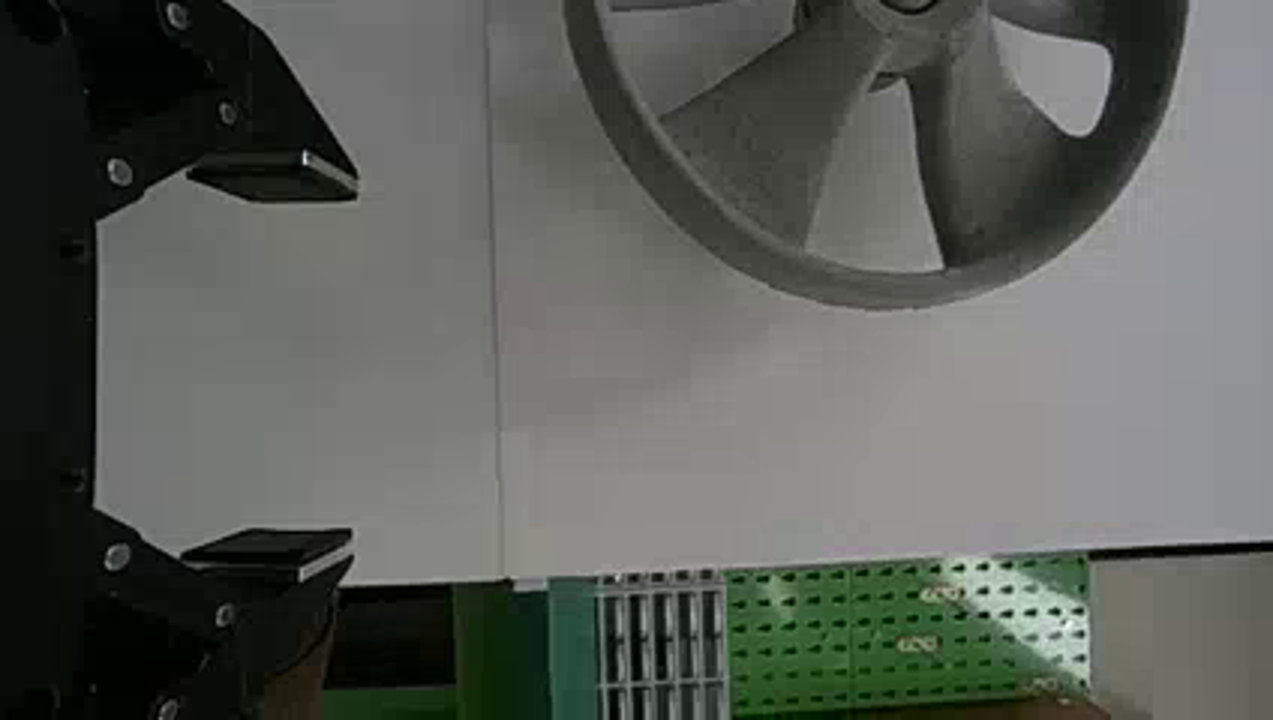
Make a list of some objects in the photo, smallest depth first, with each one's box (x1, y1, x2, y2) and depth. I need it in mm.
gray metal handwheel: [564, 0, 1189, 309], 283 mm
gray metal grate: [597, 570, 730, 720], 1117 mm
green perforated panel: [727, 555, 1090, 714], 1297 mm

